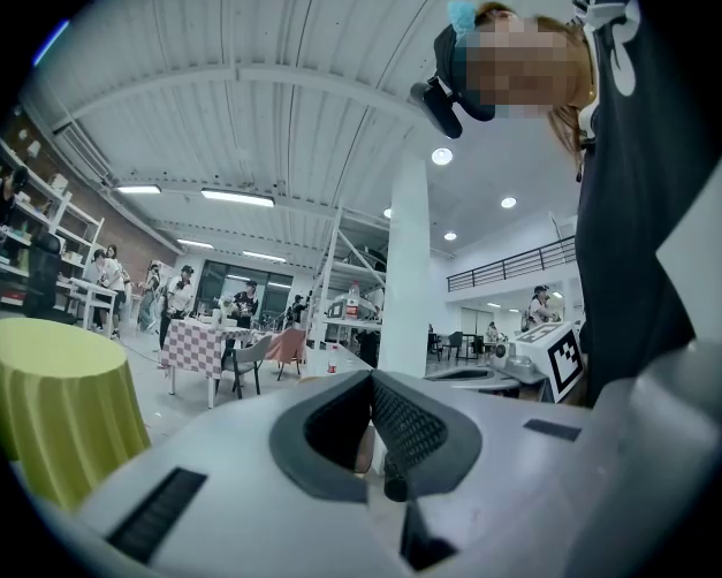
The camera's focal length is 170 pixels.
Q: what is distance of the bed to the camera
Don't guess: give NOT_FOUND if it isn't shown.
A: NOT_FOUND
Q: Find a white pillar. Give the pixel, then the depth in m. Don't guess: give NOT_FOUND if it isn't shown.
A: (407,271), 1.20 m
